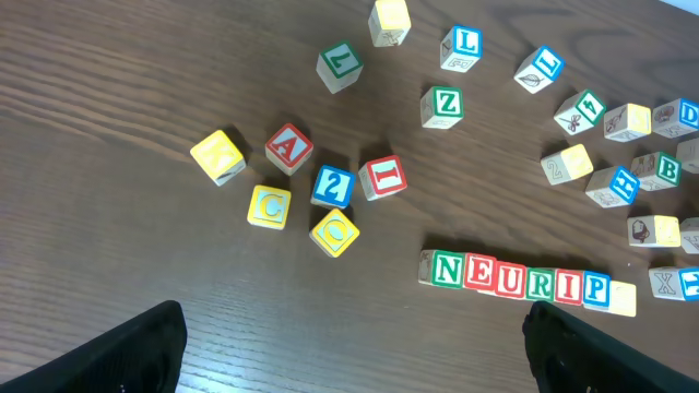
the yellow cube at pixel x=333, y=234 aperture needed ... 32 mm
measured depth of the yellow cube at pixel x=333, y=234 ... 289 mm
